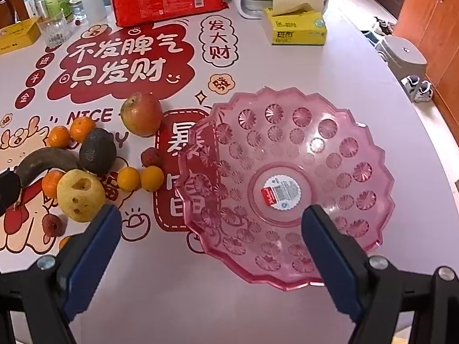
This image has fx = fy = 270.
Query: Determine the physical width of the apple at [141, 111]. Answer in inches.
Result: 2.5
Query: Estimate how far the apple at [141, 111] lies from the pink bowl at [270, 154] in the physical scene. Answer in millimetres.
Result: 202
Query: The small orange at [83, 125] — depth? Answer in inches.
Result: 15.6
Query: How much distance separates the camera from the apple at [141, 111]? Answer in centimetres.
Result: 38.8
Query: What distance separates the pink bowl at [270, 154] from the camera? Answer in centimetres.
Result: 38.8
